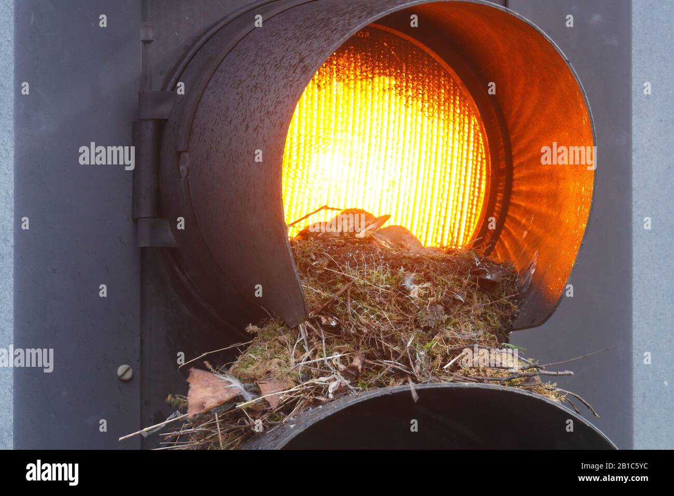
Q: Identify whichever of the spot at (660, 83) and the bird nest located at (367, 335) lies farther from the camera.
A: spot at (660, 83)
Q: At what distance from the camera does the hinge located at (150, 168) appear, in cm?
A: 89.6
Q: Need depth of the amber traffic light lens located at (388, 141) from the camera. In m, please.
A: 0.904
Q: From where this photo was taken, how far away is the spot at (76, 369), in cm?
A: 88.1
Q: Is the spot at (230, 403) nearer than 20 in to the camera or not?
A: no
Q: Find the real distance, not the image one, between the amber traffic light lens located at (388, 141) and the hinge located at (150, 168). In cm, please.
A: 18.9
